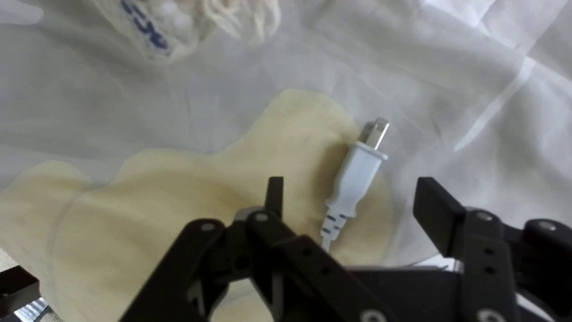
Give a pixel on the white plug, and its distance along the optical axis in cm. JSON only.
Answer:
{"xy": [357, 176], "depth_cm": 16.6}

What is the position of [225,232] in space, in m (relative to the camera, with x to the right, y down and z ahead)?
(-0.022, 0.025, 0.116)

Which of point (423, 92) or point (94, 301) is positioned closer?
point (423, 92)

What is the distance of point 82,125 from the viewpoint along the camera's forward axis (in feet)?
0.64

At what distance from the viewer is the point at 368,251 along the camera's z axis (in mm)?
180

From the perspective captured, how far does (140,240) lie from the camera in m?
0.19

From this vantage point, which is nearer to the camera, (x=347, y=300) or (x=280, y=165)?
(x=347, y=300)

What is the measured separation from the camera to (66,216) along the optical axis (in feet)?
0.65

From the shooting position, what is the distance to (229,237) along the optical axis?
11.7 centimetres

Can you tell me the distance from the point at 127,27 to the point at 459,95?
0.16 m

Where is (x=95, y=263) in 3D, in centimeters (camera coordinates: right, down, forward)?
(-11.6, 6.1, 19.8)

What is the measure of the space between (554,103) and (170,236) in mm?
221

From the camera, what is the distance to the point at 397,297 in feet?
0.28

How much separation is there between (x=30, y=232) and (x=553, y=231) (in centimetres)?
26.8

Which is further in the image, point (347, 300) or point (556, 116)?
point (556, 116)

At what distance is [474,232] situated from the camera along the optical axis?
0.11m

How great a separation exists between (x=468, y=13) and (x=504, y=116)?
2.29 inches

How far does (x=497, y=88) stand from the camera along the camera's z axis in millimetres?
173
